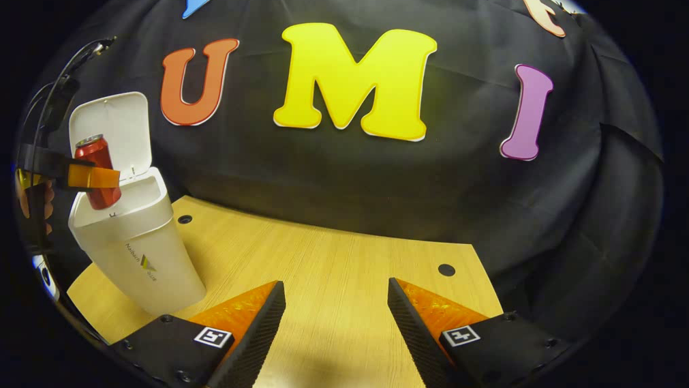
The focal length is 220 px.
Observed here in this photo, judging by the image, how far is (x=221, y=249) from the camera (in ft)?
1.694

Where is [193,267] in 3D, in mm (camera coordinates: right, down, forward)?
(-299, 170, 335)

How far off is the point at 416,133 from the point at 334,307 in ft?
1.550

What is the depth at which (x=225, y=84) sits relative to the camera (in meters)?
0.445

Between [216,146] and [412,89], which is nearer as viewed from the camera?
[412,89]

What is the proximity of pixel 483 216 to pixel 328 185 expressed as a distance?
47.2 cm

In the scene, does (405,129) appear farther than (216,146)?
No

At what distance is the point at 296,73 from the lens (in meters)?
0.428

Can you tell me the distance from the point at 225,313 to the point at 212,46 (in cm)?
70.3

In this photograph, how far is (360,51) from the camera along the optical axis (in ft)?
1.282

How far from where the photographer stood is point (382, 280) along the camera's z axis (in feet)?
1.641

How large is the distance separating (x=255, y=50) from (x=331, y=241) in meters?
0.639

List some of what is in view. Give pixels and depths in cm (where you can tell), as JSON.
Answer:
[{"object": "bin", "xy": [136, 249]}, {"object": "can", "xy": [95, 153]}, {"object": "wooden table", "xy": [337, 276], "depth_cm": 50.1}, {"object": "lid", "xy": [112, 129]}]

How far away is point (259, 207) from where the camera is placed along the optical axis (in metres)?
0.653

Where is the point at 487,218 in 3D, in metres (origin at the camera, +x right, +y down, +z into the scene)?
(0.438, 0.089, 0.562)

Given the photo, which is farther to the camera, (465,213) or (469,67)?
(465,213)

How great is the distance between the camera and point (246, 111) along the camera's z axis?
18.84 inches

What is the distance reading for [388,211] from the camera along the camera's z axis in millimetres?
603
